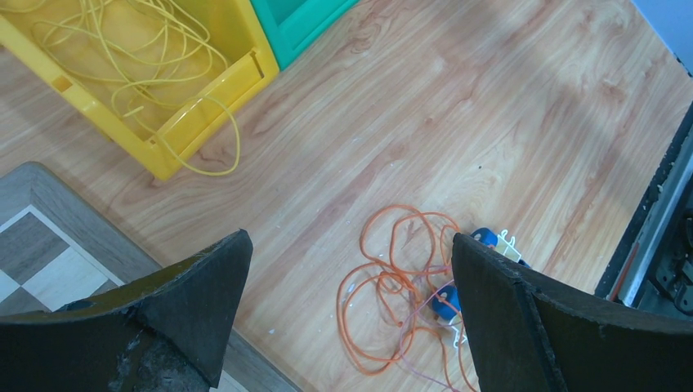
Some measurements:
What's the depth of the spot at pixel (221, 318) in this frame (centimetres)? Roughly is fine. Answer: 12 cm
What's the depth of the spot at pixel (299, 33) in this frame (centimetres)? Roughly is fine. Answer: 27 cm
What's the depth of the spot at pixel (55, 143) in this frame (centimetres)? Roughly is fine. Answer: 24 cm
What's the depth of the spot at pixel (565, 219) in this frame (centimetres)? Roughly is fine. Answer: 39 cm
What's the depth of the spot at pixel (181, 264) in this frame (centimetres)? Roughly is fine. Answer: 10 cm
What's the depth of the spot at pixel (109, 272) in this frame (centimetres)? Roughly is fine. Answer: 21 cm
